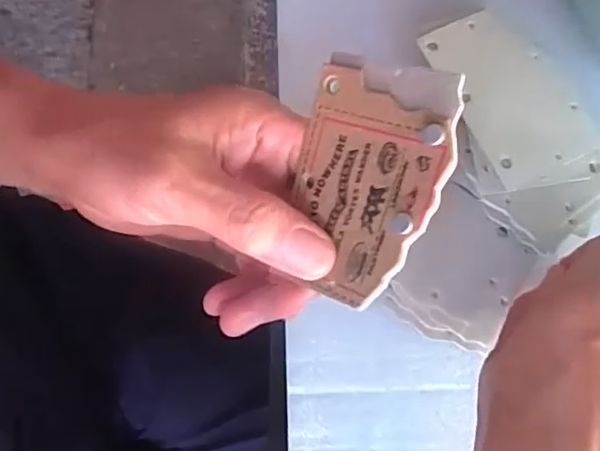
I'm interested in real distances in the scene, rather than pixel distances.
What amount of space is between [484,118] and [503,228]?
2.03 inches

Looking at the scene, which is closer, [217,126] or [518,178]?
[217,126]

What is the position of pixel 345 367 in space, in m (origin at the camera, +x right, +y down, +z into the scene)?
(0.020, 0.063, 0.264)

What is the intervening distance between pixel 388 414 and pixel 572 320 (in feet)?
0.32

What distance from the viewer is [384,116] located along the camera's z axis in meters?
0.20

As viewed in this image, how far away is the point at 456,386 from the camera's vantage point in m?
0.26

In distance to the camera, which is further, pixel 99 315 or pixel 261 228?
pixel 99 315

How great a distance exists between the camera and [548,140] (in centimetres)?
27.0

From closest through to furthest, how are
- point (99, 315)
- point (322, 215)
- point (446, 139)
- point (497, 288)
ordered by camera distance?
point (446, 139), point (322, 215), point (497, 288), point (99, 315)

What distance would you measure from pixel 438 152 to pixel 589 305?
0.240ft

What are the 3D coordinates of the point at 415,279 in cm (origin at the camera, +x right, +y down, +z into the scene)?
(5.2, 2.4, 26.2)

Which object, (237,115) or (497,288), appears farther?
(497,288)

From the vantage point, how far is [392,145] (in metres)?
0.20

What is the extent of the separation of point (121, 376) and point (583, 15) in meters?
0.35

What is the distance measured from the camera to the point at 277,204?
205 millimetres

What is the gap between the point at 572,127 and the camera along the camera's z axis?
0.896 ft

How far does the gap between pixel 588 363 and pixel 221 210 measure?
13.0 centimetres

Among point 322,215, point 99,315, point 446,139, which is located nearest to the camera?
point 446,139

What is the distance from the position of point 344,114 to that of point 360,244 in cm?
4.7

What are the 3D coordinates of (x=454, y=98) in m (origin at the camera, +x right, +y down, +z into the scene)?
(0.050, -0.041, 0.190)

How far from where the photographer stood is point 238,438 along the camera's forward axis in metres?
0.42

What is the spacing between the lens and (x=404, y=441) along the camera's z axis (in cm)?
25.8

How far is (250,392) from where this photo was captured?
0.40 metres
